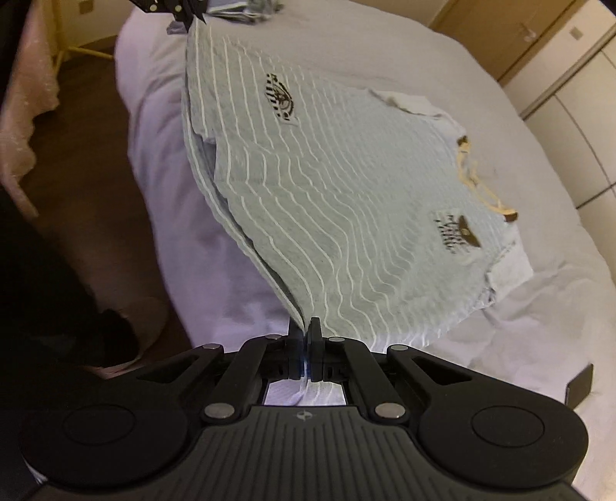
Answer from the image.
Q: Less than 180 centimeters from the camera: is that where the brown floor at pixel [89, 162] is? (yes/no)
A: yes
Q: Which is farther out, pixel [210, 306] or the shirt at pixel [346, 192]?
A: shirt at pixel [346, 192]
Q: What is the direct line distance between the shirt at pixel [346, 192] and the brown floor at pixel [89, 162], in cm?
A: 100.0
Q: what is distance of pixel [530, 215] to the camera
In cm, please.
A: 58.5
